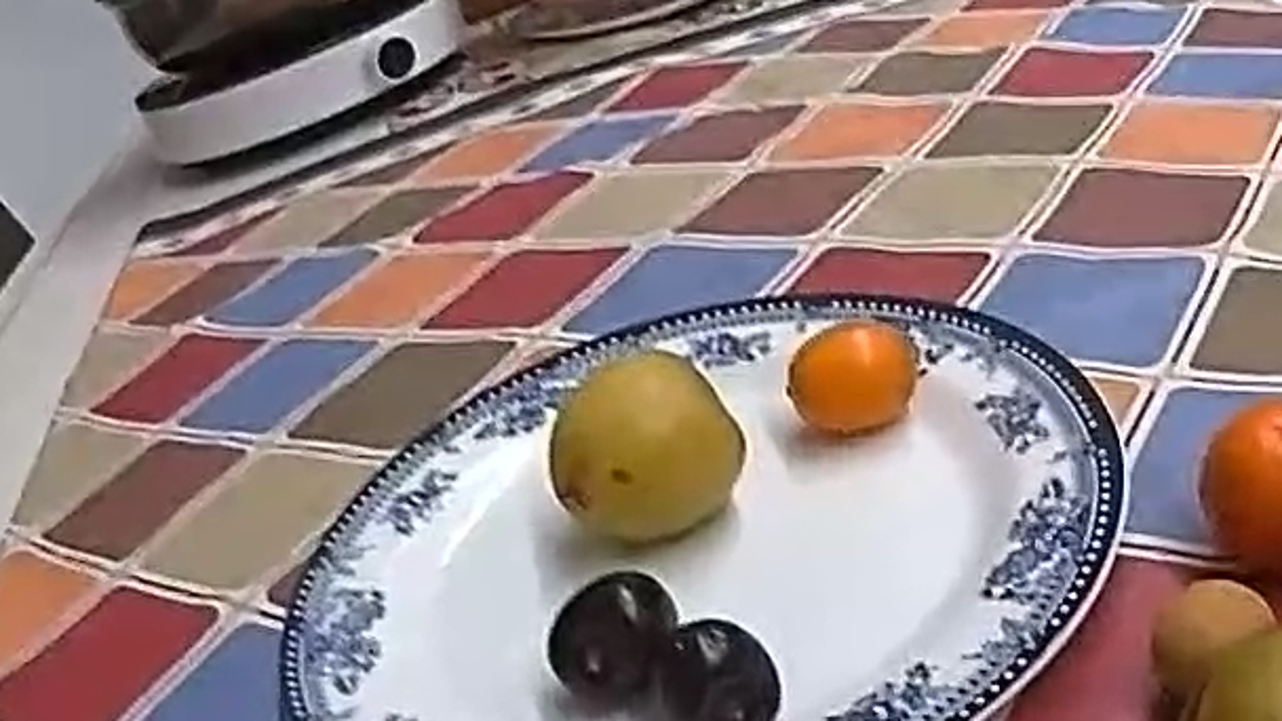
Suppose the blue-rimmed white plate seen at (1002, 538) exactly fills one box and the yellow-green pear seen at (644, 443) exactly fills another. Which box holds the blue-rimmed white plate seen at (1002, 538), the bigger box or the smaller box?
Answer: the bigger box
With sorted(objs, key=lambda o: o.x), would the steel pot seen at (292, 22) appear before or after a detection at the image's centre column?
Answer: before
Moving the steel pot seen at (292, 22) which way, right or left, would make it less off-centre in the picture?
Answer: right
